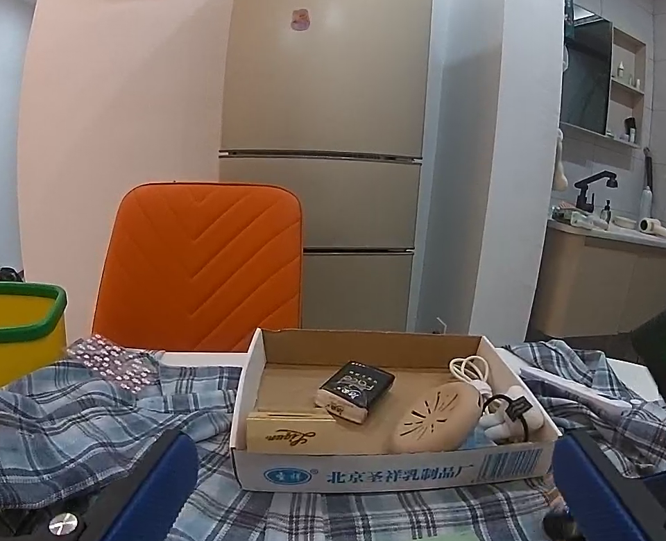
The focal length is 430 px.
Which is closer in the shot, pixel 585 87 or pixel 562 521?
pixel 562 521

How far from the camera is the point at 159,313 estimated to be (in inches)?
26.16

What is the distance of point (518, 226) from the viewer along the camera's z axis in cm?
127.0

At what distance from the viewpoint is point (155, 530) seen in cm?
8.1

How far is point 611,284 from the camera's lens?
137.4 centimetres

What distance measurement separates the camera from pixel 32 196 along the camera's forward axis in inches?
54.93

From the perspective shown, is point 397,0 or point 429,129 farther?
point 429,129

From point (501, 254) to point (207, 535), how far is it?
1254 mm

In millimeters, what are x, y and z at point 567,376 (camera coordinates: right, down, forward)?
(276, 122, 439)

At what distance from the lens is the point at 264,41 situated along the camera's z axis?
95.2cm

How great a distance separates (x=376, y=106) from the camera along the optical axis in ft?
3.406

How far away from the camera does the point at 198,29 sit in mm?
1355

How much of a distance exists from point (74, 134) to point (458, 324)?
5.279 feet

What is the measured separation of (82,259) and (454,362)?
1.575 meters

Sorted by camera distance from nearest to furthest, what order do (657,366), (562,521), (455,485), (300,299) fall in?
(657,366) → (562,521) → (455,485) → (300,299)

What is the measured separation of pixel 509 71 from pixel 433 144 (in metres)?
0.525

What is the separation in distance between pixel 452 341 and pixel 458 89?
127.0cm

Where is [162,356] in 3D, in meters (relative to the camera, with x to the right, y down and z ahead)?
(-0.198, 0.095, 0.458)

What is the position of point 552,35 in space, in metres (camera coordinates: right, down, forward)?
(0.688, -0.798, 1.111)

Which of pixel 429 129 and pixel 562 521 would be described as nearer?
pixel 562 521

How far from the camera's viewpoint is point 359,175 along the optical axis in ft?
3.538

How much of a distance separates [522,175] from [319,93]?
68.1cm

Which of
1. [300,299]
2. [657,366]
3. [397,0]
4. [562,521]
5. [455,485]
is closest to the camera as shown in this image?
[657,366]
